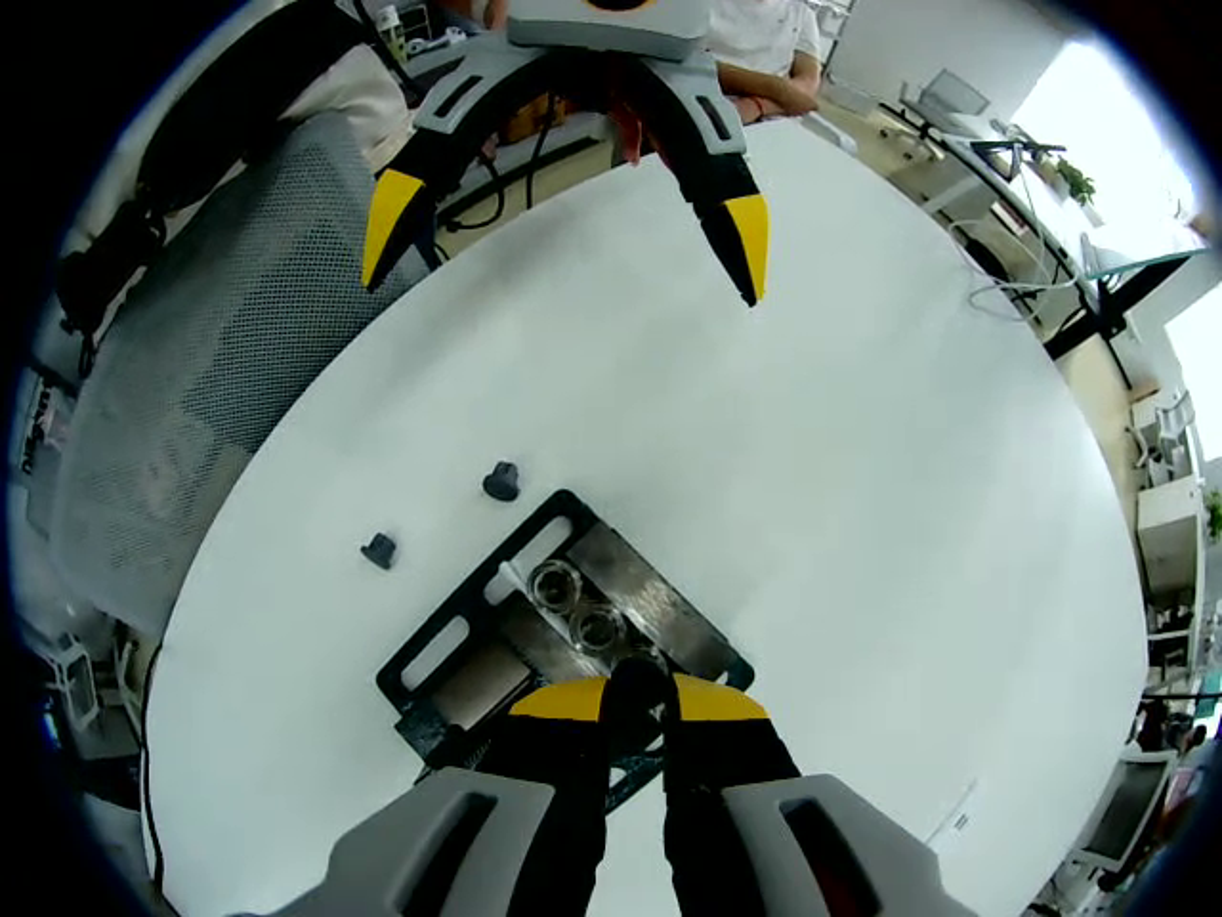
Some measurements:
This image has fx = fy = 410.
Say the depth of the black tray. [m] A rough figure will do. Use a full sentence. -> Measured from the camera, the black tray is 0.16m away.
